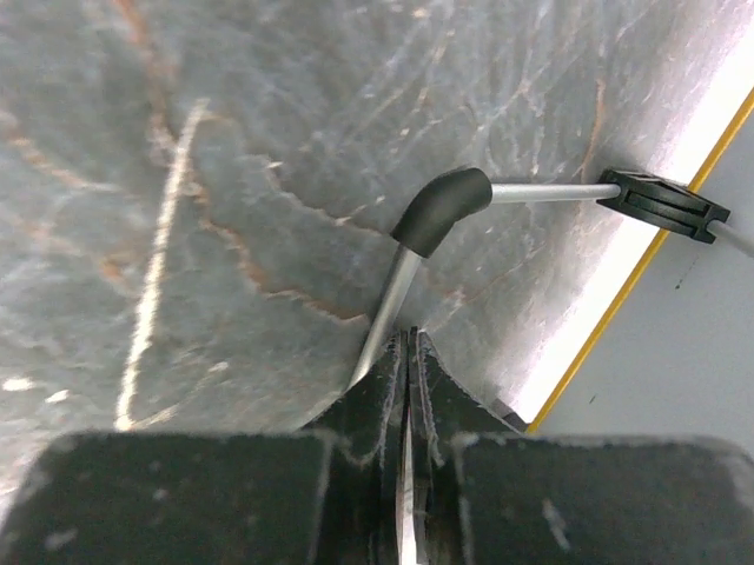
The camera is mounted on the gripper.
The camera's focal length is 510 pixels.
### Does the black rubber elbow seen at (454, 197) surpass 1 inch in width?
No.

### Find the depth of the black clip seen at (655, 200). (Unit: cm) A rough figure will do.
19 centimetres.

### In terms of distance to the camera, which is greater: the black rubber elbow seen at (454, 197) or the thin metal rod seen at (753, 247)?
The thin metal rod.

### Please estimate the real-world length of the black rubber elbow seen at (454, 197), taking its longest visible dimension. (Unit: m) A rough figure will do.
0.03 metres.

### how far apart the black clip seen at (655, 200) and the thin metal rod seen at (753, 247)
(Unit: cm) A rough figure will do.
5 centimetres.

